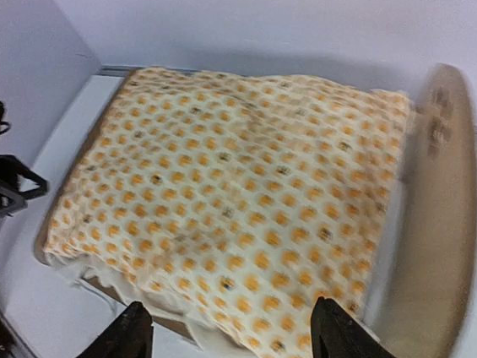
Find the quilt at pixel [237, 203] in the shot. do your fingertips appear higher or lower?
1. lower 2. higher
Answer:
1.
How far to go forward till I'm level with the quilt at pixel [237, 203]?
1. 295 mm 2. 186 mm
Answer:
2.
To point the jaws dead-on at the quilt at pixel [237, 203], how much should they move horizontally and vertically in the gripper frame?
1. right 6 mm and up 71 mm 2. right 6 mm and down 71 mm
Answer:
2.
